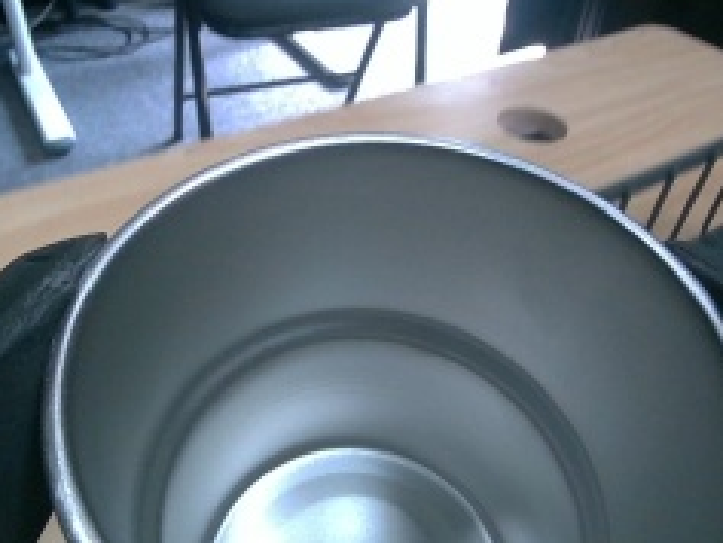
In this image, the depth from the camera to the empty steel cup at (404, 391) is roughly 11.8 centimetres.
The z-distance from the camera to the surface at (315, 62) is 182.3 centimetres.
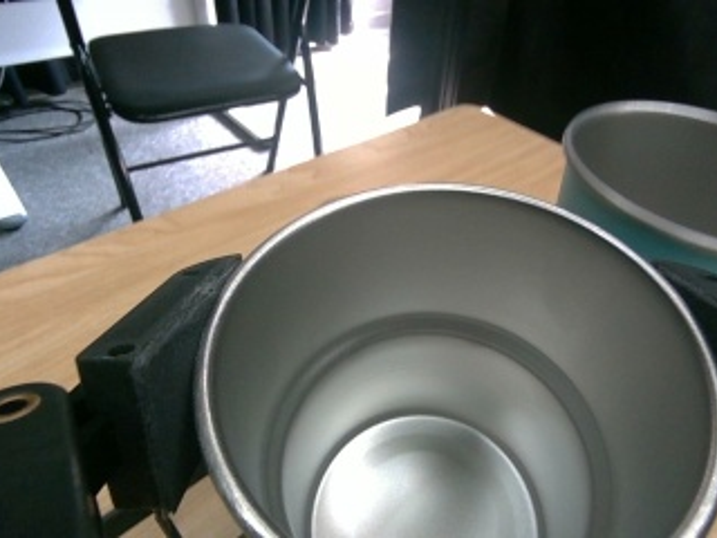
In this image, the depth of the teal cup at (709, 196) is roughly 16.9 centimetres.
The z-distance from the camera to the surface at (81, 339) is 28.5 centimetres.
